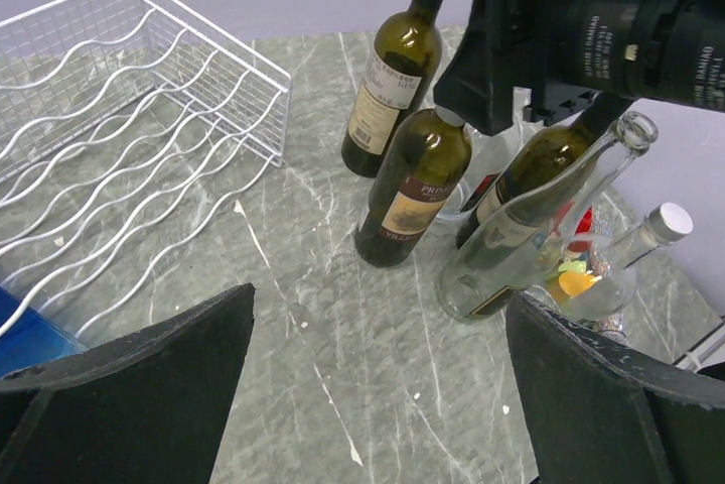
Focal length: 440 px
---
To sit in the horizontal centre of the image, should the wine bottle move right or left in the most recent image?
left
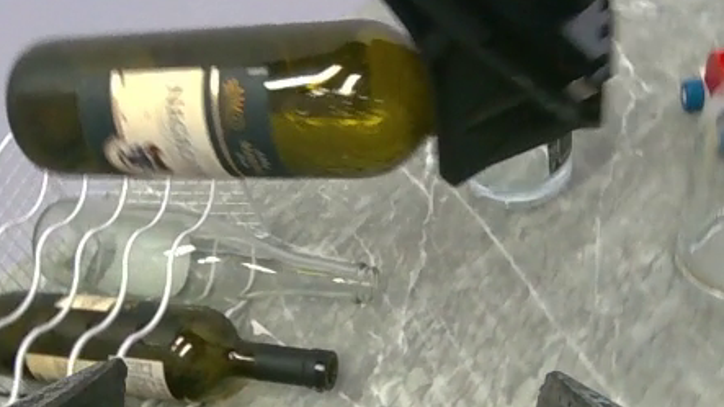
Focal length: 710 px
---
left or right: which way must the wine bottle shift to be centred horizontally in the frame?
right
